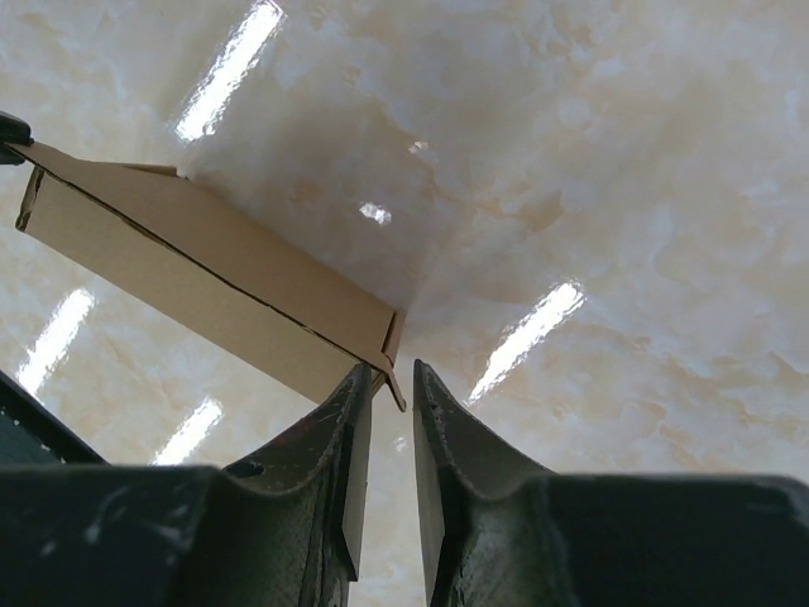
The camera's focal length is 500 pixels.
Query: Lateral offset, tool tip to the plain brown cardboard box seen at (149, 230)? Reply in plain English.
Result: Best guess: 3.1 inches to the left.
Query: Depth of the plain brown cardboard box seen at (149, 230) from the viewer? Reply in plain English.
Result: 6.4 inches, roughly.
